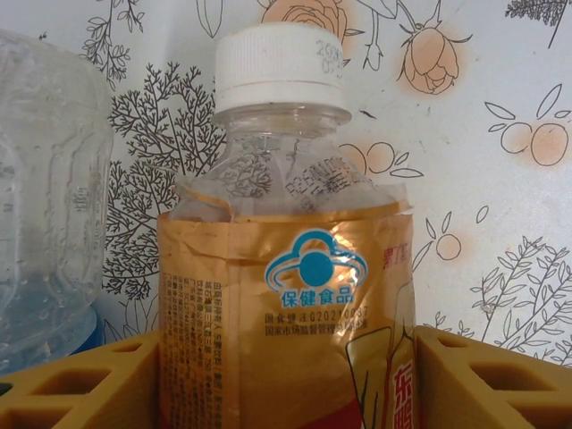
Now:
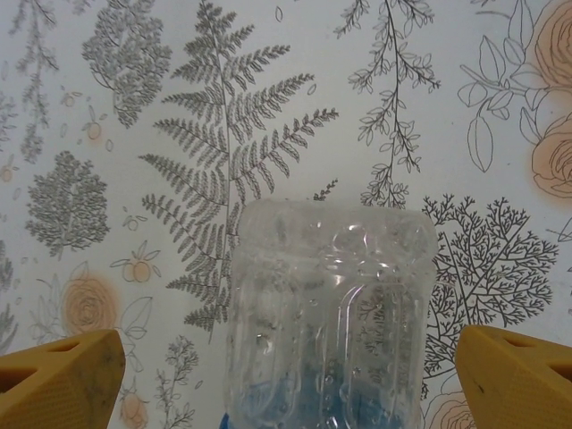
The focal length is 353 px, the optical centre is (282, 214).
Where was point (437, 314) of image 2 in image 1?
[159, 204]
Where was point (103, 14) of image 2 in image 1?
out of view
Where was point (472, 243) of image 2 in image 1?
[196, 123]
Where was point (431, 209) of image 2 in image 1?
[154, 80]
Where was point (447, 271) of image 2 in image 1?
[170, 155]
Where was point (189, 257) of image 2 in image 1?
out of view
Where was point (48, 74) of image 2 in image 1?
out of view
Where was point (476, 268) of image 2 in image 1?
[200, 152]
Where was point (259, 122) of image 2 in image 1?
out of view
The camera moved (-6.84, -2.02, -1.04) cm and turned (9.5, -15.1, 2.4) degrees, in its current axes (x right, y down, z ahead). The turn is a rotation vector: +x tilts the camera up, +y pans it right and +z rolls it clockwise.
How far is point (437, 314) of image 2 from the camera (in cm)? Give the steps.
Match in image 1: (159, 204)
Lens distortion: small
With the camera's turn undone = (159, 204) rotated by (-9.5, 15.1, -2.4) degrees = (257, 265)
Shift in x = 257 − 437 = -180 px
Pixels from centre = 257 − 282 = -25 px
Depth = (focal length × move right − pixels from centre × move ahead) / shift = (353 × (-6.84) − (-25) × (-1.04)) / (-180) = (-2414.52 − 26) / (-180) = -2440.52 / (-180) = 13.6 cm
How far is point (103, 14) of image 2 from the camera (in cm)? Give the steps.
Match in image 1: out of view, so can't triangulate
Depth ≈ 18.9 cm
